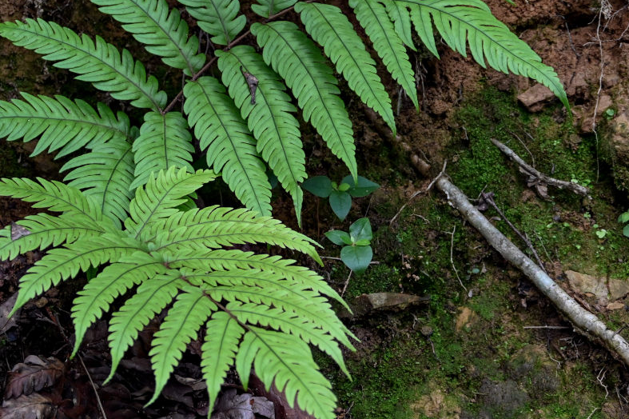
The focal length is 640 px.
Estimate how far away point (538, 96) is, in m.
3.75
